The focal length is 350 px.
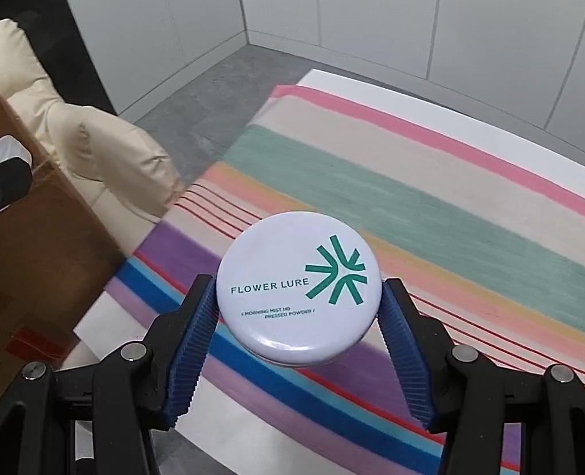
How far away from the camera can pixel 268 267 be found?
4.66 inches

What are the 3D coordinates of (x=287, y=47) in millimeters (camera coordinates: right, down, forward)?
(-21, -828, 1383)

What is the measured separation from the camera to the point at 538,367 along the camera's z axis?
0.888ft

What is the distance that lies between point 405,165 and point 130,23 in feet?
3.71

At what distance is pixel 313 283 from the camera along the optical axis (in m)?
0.12

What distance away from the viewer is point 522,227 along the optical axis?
1.164ft

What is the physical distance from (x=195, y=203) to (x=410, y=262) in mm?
257

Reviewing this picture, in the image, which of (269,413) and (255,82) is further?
(255,82)

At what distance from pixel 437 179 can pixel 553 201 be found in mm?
169

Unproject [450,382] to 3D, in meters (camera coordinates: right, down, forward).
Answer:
(0.036, 0.035, 0.072)

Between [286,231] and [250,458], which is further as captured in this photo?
[250,458]

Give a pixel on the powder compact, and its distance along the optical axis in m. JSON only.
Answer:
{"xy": [297, 294], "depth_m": 0.113}

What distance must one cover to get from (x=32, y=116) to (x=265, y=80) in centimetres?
100.3

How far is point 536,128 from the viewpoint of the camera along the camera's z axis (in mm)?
946

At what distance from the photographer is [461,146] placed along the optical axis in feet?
1.41

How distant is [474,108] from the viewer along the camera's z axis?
106.5 centimetres

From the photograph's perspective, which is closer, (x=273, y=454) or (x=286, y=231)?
(x=286, y=231)

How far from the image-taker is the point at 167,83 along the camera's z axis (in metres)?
1.28
